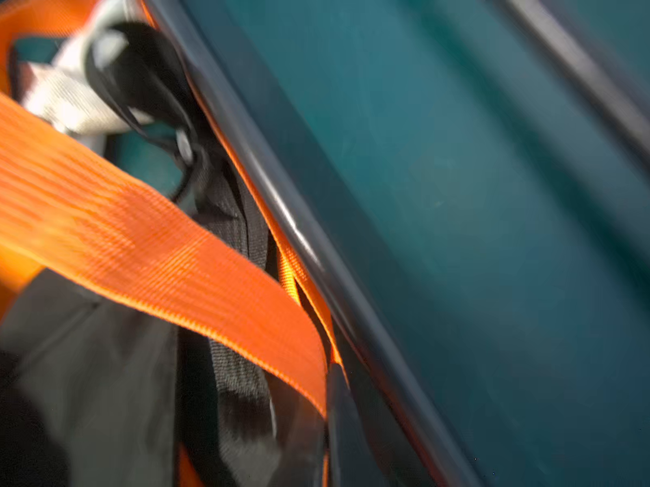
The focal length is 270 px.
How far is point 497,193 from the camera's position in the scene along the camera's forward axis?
0.526ft

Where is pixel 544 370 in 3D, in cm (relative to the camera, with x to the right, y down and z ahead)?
(11.5, 6.2, 14.9)

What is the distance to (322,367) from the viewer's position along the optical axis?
0.09 meters

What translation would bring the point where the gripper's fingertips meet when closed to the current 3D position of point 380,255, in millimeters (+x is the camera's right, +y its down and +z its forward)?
(34, -41, 60)

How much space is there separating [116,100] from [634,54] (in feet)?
0.97

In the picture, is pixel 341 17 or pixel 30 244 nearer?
pixel 30 244

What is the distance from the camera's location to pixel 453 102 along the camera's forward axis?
0.17 meters

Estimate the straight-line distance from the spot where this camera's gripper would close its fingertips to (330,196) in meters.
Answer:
0.10

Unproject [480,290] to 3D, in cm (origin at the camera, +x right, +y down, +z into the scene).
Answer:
(8.5, 2.4, 15.4)

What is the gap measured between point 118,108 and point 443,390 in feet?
0.70

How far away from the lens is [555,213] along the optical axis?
158 mm

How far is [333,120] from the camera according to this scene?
16.7 centimetres

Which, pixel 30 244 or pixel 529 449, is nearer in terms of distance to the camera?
pixel 30 244

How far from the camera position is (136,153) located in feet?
0.51

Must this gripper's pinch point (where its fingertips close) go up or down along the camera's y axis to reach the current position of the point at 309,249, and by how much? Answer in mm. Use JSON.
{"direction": "up", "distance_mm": 45}

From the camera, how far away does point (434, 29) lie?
0.567ft

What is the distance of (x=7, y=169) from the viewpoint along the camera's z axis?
6.1 centimetres

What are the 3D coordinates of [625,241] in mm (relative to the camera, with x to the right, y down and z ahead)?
(165, -1, 155)

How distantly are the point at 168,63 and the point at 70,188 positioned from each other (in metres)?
0.08

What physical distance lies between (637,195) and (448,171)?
0.10 m

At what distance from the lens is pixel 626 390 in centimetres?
14.8

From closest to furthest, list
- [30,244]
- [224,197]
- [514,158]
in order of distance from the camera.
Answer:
1. [30,244]
2. [224,197]
3. [514,158]

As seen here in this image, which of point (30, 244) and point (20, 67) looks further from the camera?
point (20, 67)

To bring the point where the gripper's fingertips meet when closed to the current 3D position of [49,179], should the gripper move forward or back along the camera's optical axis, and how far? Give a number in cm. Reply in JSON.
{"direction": "back", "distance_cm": 3.1}

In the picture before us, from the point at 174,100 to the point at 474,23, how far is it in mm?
186

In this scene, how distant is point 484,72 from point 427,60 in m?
0.04

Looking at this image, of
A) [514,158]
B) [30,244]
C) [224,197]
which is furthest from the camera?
[514,158]
